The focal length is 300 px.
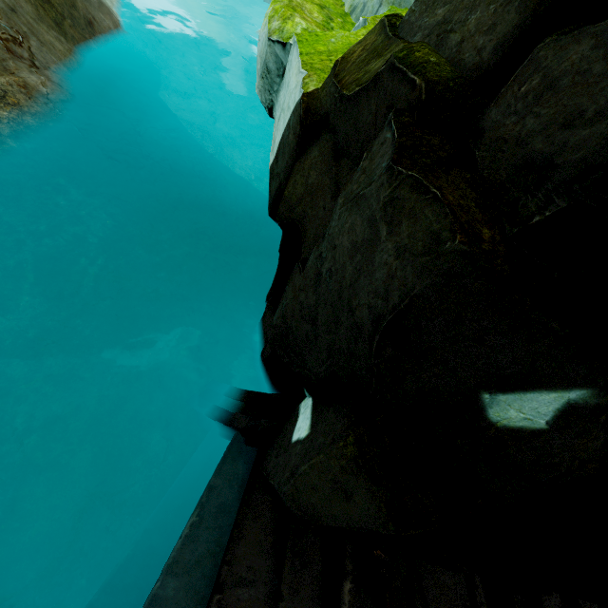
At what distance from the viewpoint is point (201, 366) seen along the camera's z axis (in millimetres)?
4586

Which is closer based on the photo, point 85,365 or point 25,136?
point 85,365

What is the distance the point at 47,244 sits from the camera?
15.2ft

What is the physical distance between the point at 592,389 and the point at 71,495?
4751 millimetres

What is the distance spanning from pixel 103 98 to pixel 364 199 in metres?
7.67

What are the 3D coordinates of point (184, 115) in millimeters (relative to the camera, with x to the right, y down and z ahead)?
(-2948, -4662, 7516)

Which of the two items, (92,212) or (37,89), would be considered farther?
(37,89)

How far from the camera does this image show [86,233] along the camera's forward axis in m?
4.93

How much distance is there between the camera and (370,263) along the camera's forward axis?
176 centimetres

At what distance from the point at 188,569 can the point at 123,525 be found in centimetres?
99

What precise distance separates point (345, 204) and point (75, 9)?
8863mm

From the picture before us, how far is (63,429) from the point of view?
12.1 feet

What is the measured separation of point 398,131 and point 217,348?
3919mm

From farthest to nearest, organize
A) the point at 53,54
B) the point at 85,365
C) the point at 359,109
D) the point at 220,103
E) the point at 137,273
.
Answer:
the point at 220,103
the point at 53,54
the point at 137,273
the point at 85,365
the point at 359,109

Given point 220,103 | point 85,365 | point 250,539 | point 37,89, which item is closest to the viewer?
point 250,539

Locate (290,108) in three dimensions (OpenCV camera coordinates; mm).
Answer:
(-189, -2684, 4180)

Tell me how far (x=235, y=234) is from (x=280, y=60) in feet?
9.64

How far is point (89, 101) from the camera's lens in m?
6.27

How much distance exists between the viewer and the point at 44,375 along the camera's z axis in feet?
12.8

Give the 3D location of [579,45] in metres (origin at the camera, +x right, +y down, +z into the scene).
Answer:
(1.29, -1.21, 1.42)

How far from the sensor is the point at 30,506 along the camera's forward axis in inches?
128

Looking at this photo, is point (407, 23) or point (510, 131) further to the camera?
point (407, 23)

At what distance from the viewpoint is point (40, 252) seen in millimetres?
4535
